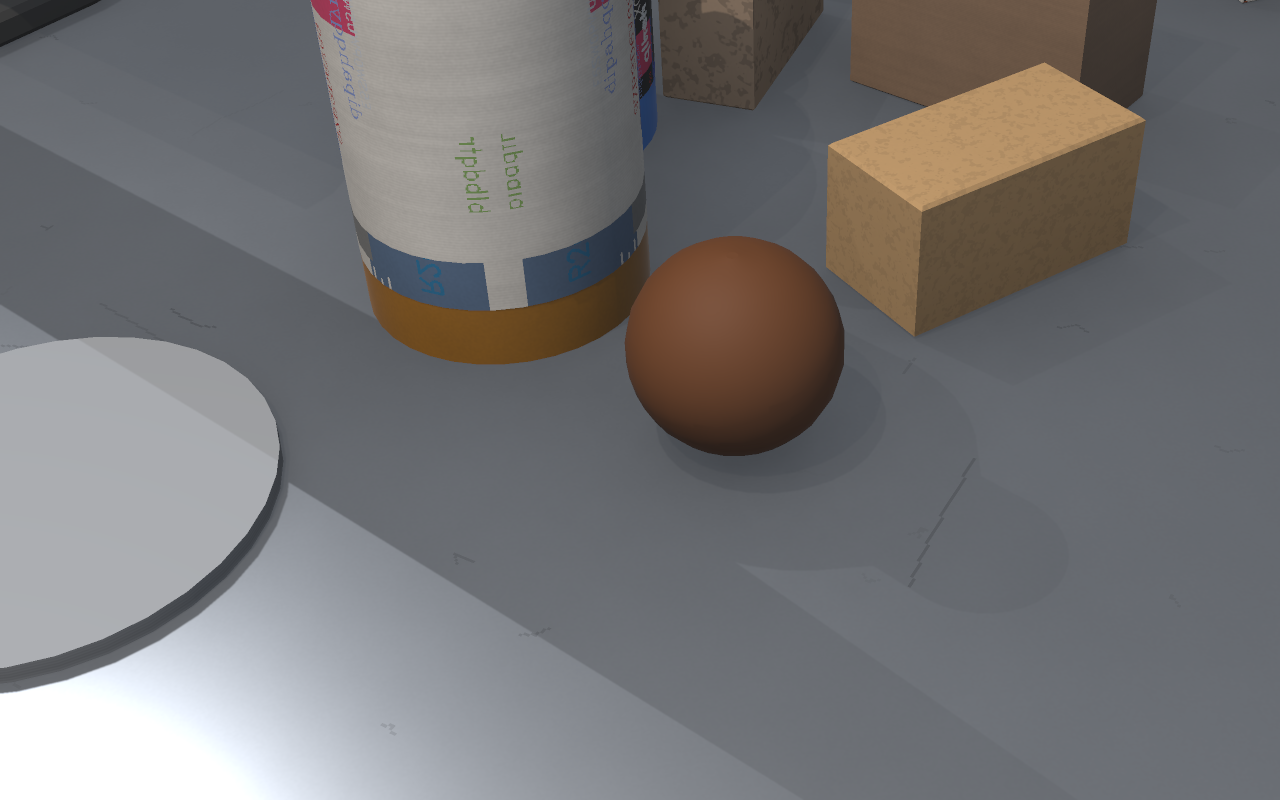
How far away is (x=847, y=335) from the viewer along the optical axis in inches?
14.54

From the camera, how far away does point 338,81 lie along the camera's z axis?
1.113 feet

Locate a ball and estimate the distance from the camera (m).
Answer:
(734,346), 0.311 m

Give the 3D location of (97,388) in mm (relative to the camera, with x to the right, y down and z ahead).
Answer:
(-119, -3, 363)

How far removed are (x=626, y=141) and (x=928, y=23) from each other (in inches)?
4.51

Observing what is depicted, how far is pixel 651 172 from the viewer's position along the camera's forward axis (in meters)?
0.43

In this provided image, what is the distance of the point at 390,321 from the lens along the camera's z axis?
37.5cm

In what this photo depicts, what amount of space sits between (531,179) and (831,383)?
0.07 meters

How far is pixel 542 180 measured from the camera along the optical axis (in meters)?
0.34

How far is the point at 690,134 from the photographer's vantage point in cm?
44.0

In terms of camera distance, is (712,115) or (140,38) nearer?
(712,115)

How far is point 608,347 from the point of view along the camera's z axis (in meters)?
0.37

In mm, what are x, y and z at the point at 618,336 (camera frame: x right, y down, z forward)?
(-5, -14, 374)

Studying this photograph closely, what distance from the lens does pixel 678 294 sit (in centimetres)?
31.7

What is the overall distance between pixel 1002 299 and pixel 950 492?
2.62 inches

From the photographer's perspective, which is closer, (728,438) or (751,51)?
(728,438)

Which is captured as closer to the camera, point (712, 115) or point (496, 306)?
point (496, 306)

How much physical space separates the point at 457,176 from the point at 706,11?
124mm
